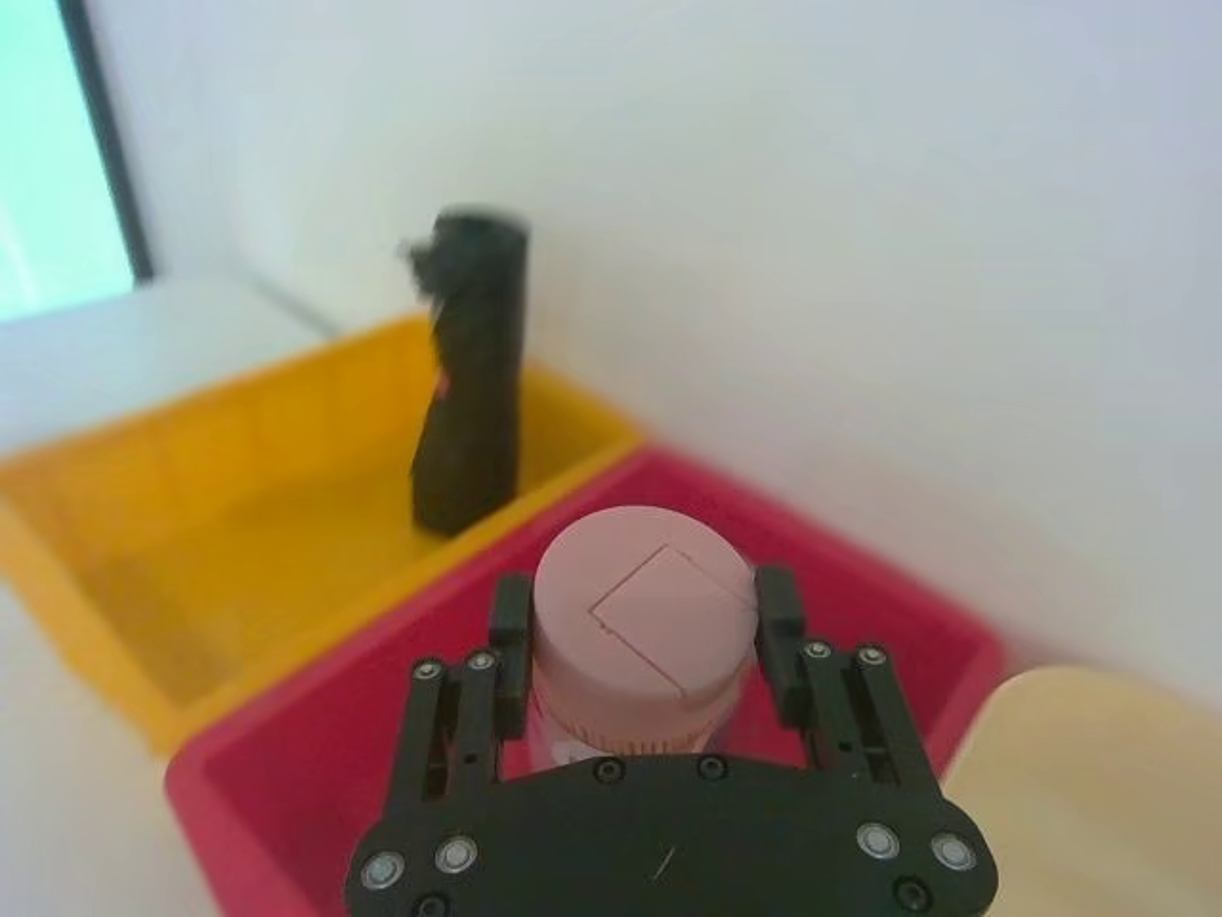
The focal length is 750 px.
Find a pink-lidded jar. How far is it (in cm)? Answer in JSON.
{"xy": [642, 593], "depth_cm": 16.4}
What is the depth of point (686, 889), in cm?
9.7
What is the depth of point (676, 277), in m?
0.325
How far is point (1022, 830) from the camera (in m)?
0.279
